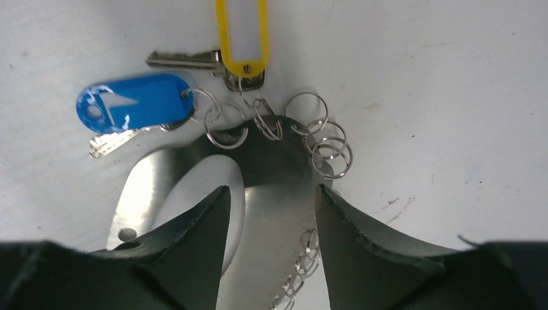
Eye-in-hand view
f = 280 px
Query: Assuming the lens faces north, is the yellow-tagged key at (242, 16) east or west of the blue tag at (143, 99)?
a. west
b. east
Result: b
Query: For the blue tag at (143, 99) to be deleted by the crop, which half of the frame should be trimmed off, left or right?
a. left
b. right
Result: a
Query: If I push the silver key at (164, 61) from its left side, will it move toward the centre or away from the centre of the photo?
a. away from the centre
b. toward the centre
Result: b
